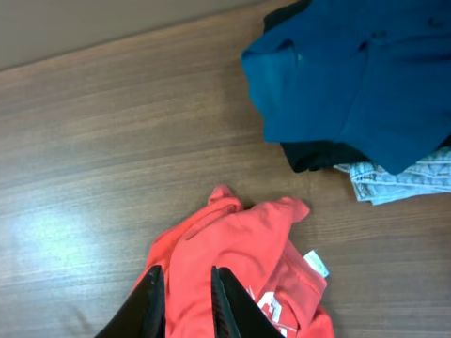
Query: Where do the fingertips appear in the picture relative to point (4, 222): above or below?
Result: below
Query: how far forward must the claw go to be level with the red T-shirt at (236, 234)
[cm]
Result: 19.9 cm
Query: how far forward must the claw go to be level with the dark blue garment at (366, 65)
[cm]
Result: 27.3 cm
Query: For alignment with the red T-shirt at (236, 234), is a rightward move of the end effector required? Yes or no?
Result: yes
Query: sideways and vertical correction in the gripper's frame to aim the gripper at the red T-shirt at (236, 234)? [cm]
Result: right: 4.4 cm, down: 13.1 cm
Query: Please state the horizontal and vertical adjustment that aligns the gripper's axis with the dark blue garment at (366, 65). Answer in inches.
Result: right: 7.3 in, up: 1.5 in
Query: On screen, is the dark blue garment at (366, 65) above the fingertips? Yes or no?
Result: yes
